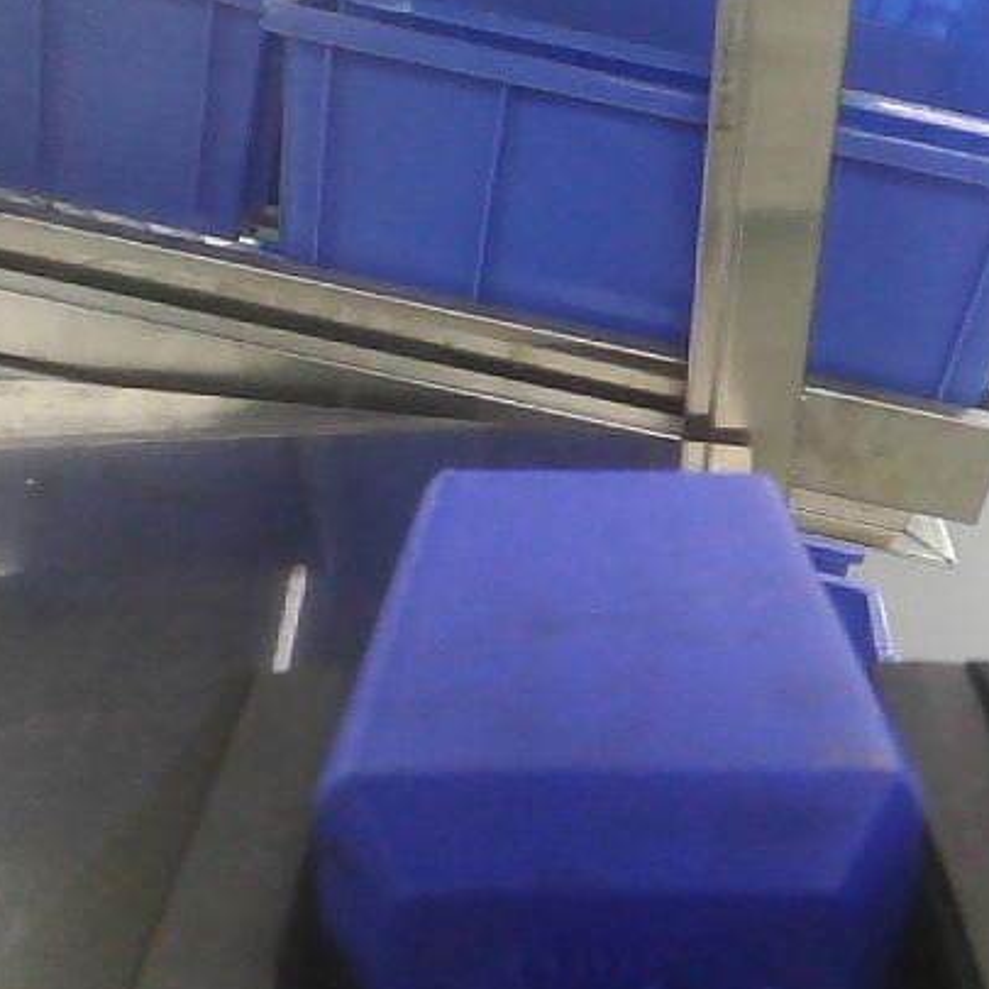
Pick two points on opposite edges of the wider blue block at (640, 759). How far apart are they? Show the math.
Physical span ≈ 3.7 cm
Endpoints: (330, 759), (902, 759)
Apparent span = 902 − 330 = 572 px
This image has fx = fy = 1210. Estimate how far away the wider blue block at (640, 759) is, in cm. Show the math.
Depth = focal length × physical span / apparent span = 1210 × 3.7 / 572 = 7.8 cm
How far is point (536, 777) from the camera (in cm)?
7.6
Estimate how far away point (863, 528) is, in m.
0.750
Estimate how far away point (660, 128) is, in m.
0.685
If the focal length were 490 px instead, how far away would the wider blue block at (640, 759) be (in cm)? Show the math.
Depth = focal length × physical span / apparent span = 490 × 3.7 / 572 = 3.2 cm
